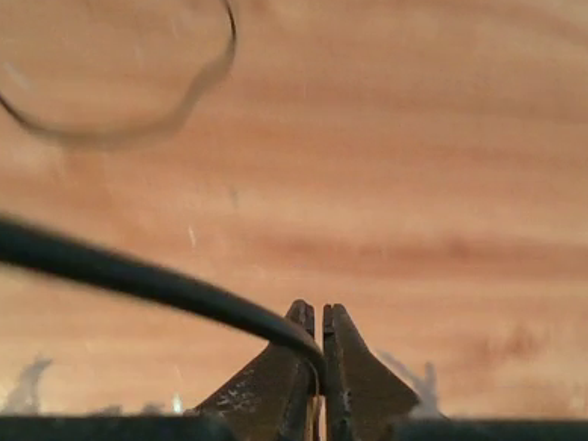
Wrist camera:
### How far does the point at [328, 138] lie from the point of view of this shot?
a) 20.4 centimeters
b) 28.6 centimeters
b)

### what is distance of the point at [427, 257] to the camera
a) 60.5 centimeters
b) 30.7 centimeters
b)

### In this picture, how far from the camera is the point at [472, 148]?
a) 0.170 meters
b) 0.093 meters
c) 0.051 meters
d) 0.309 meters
d)

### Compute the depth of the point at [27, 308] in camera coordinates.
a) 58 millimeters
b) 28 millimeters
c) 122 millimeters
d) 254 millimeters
d)

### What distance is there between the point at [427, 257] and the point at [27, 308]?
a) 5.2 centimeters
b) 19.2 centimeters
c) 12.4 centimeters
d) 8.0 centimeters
b)

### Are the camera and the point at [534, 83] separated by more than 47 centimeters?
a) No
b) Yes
a)

